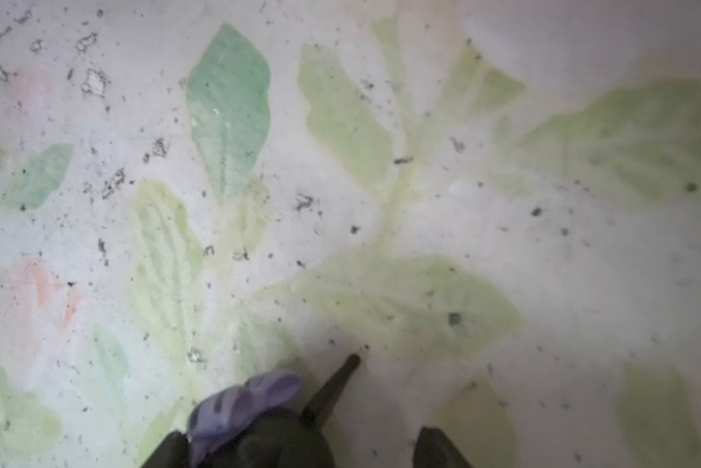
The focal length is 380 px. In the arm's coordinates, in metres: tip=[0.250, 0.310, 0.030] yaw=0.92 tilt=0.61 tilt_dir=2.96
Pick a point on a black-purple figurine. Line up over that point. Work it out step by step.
Black-purple figurine: at (258, 463)
Spot straight below the gripper: (299, 451)
Offset right in the image ≈ -0.005 m
Offset up in the image ≈ 0.002 m
Image right, in the arm's axes = (cos(yaw), sin(yaw)) = (cos(0.92), sin(0.92)) = (0.606, 0.796)
Image up, in the arm's axes = (-sin(yaw), cos(yaw)) = (-0.796, 0.606)
Move = offset right × image right + offset up × image up = -0.005 × (0.606, 0.796) + 0.002 × (-0.796, 0.606) = (-0.005, -0.003) m
New position = tip + move = (0.250, 0.310) + (-0.005, -0.003) = (0.245, 0.307) m
Length of the move = √((-0.005)² + (-0.003)²) = 0.006 m
Lined up before the move (within 0.02 m)? 0.006 < 0.02, so yes
